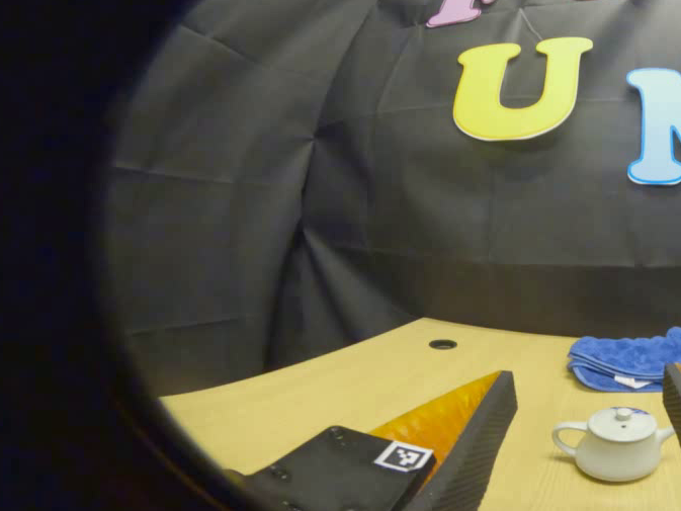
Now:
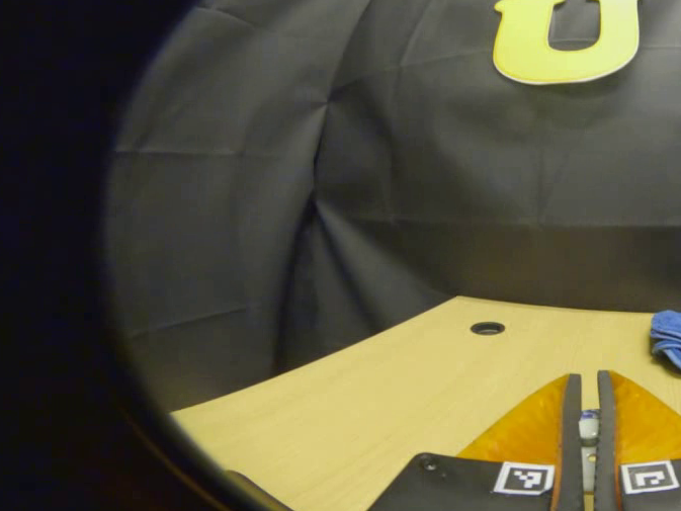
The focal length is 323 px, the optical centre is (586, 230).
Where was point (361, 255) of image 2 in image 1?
[342, 279]
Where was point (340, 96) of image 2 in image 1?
[325, 134]
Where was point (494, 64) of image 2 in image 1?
[453, 118]
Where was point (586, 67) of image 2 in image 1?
[528, 125]
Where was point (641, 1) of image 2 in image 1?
[584, 55]
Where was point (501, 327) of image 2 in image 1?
[454, 344]
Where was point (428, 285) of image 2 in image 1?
[398, 307]
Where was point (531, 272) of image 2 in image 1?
[481, 300]
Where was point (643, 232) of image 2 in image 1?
[572, 269]
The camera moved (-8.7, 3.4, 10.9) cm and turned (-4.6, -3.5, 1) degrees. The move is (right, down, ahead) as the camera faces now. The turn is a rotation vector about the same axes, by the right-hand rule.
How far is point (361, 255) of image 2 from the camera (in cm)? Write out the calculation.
Same point in image 1: (342, 279)
Lens distortion: too large to triangulate
Estimated depth ≈ 58.9 cm
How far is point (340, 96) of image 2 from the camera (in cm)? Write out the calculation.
Same point in image 1: (325, 134)
Lens distortion: too large to triangulate
Estimated depth ≈ 55.4 cm
